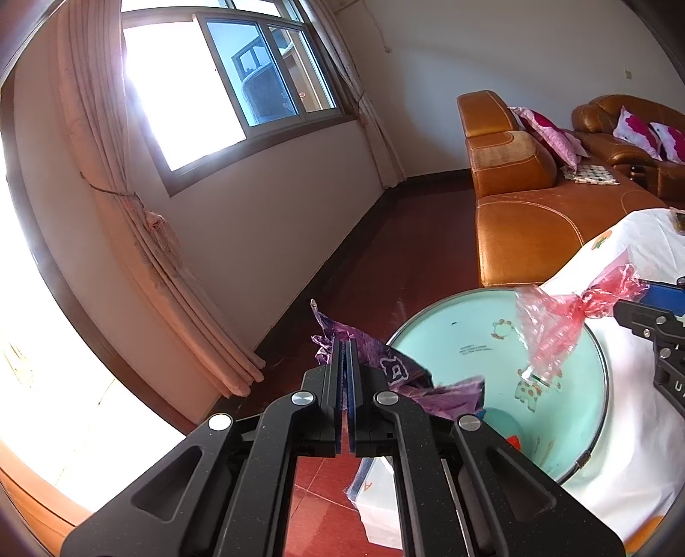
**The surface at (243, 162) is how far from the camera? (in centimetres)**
108.8 cm.

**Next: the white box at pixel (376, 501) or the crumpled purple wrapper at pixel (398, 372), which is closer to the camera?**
The crumpled purple wrapper.

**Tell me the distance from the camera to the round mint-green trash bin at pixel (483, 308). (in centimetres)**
26.9 cm.

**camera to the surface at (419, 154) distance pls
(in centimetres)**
230.4 cm.

